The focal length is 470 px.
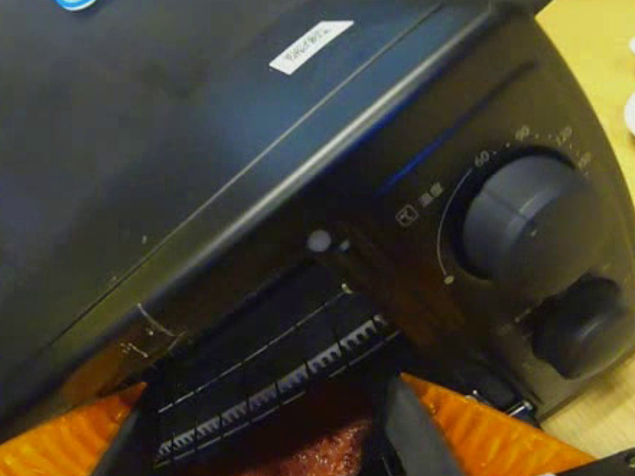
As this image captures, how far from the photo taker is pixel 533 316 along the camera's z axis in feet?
0.431

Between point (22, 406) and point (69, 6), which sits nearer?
point (22, 406)

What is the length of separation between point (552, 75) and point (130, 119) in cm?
43.0

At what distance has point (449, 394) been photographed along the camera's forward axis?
0.441ft

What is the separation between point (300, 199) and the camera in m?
0.085

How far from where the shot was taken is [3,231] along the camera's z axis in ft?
1.510

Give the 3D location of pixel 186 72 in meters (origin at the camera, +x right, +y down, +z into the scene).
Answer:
(-0.127, -0.185, 0.419)

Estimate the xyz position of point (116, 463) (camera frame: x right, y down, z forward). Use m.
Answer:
(-0.048, 0.066, 0.096)

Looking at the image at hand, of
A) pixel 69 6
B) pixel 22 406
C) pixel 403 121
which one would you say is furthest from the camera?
pixel 69 6

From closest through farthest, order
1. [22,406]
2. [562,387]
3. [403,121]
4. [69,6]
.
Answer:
[403,121] → [22,406] → [562,387] → [69,6]

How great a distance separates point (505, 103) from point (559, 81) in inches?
0.75

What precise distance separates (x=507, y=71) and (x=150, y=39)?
0.415 meters

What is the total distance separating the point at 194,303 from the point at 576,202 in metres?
0.086

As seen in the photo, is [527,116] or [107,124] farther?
[107,124]

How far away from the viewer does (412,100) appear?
0.081 meters

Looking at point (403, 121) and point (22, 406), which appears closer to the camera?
point (403, 121)

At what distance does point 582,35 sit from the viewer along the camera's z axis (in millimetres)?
344

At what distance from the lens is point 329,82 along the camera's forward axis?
10.8 centimetres

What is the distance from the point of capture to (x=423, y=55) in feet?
0.274

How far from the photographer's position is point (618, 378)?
177mm

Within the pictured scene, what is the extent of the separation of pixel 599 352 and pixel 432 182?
9.6 cm

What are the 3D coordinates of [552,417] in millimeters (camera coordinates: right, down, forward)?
(116, 101, 191)
